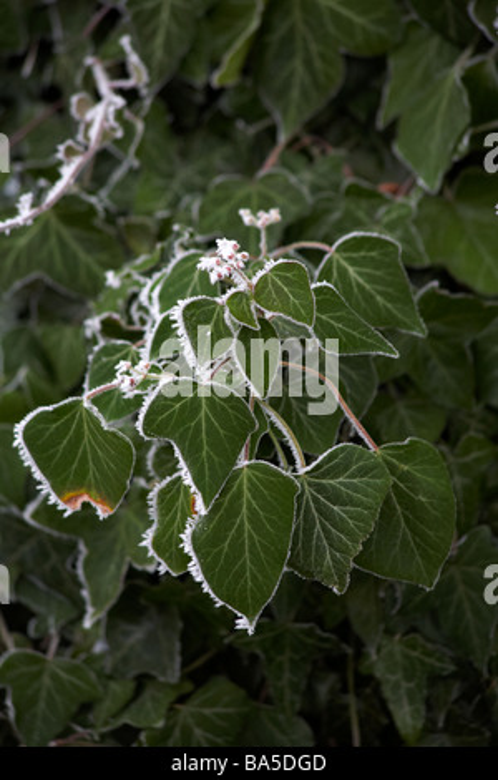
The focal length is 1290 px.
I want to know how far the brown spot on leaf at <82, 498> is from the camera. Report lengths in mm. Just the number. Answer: 455
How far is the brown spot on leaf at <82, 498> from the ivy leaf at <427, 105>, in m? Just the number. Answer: 0.257
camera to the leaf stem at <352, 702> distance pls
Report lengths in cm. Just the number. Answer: 57.8
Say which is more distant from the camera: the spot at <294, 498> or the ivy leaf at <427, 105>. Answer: ivy leaf at <427, 105>
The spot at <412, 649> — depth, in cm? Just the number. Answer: 55.6
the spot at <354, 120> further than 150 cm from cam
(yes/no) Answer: no
